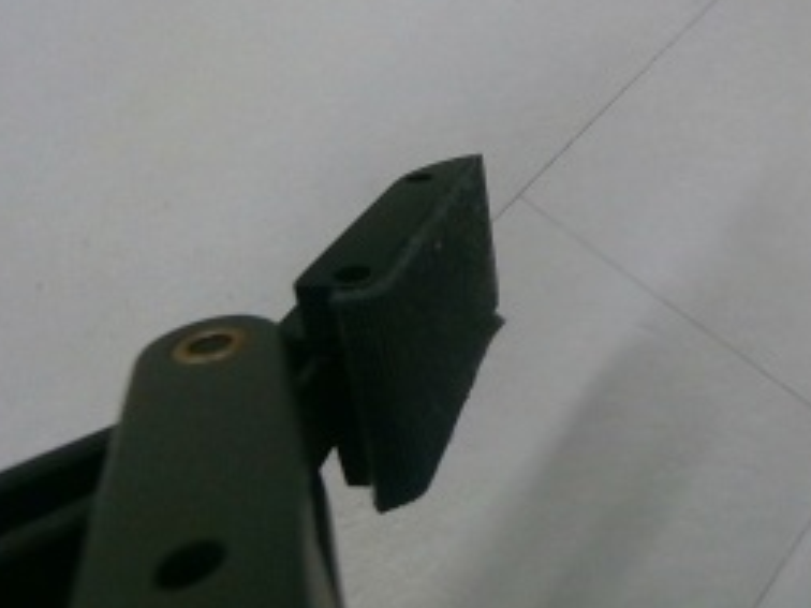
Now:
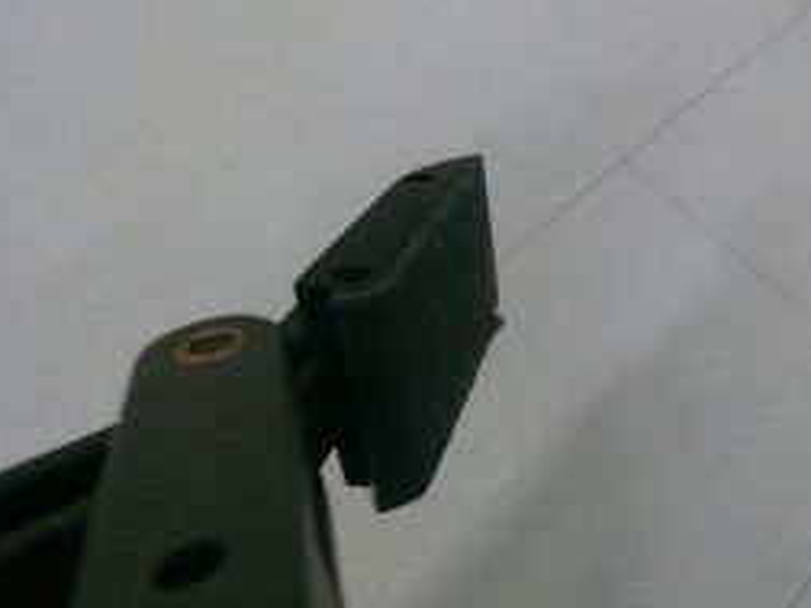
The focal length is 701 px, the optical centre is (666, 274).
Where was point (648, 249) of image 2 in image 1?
[553, 287]
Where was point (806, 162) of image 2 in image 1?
[712, 177]
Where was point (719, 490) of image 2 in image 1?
[642, 540]
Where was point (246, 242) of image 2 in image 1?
[118, 321]
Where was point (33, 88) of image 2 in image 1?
out of view
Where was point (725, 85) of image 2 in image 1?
[624, 100]
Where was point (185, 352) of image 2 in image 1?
on the gripper
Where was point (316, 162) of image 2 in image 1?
[191, 224]
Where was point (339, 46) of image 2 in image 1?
[208, 92]
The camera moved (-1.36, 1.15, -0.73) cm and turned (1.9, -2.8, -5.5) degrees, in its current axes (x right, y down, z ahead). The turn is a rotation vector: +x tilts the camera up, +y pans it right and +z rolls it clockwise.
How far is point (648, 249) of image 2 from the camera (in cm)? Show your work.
In image 1: (553, 287)
Lens distortion: small
Corrected for the turn = (553, 287) rotated by (-1.9, 2.8, 5.5) degrees = (586, 301)
Disparity in x = 586 - 648 = -62 px
Pixels from centre = 586 - 666 = -80 px
Depth = (focal length * move right - pixels from centre * move ahead) / disparity = (701 * (-1.36) - (-80) * (-0.73)) / (-62) = (-953.36 - 58.4) / (-62) = -1011.76 / (-62) = 16.3 cm
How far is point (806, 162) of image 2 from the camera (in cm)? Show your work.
In image 1: (712, 177)
Lens distortion: small
Corrected for the turn = (712, 177) rotated by (-1.9, 2.8, 5.5) degrees = (754, 207)
Disparity in x = 754 - 806 = -52 px
Pixels from centre = 754 - 666 = 88 px
Depth = (focal length * move right - pixels from centre * move ahead) / disparity = (701 * (-1.36) - 88 * (-0.73)) / (-52) = (-953.36 - (-64.24)) / (-52) = -889.12 / (-52) = 17.1 cm
